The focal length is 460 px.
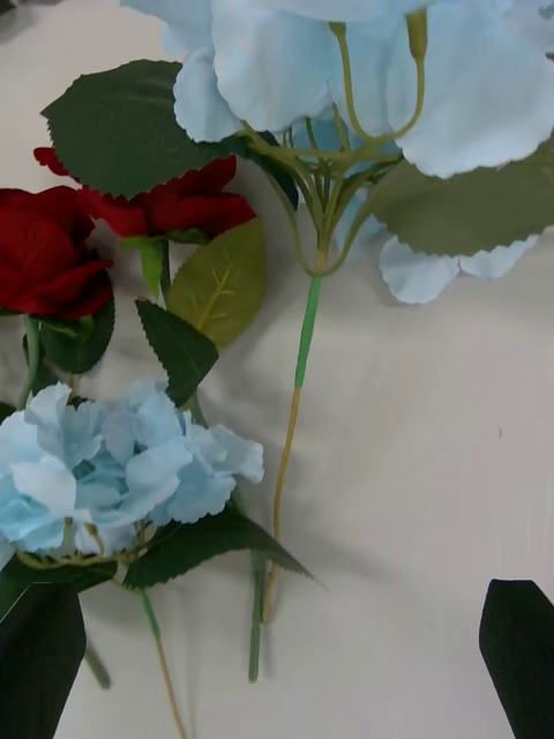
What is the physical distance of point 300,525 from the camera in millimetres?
244

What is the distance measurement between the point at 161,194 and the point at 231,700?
292 mm

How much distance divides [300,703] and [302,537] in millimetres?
103

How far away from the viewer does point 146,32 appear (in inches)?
9.48

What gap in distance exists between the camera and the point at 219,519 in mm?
226

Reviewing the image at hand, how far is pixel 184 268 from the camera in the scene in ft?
0.693

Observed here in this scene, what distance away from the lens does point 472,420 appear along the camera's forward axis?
206 mm

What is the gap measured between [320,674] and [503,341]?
205 millimetres

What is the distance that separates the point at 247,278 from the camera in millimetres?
216

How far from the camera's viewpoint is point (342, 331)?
223 millimetres

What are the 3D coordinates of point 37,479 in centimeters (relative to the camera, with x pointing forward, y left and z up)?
(19.0, 9.8, -4.6)

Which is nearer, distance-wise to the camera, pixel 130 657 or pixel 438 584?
pixel 438 584

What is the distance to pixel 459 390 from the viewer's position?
0.206 metres

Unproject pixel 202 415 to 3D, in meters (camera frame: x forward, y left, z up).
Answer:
(0.258, 0.039, -0.025)

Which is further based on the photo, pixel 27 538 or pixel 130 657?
pixel 130 657

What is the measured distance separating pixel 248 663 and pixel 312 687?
39 millimetres

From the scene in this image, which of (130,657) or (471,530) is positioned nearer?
(471,530)

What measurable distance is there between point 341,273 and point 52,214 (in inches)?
5.68

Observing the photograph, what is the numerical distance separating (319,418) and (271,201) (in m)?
0.112

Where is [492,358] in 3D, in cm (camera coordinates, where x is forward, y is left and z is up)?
(20.0, -9.8, 0.6)

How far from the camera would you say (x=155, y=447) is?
0.218m
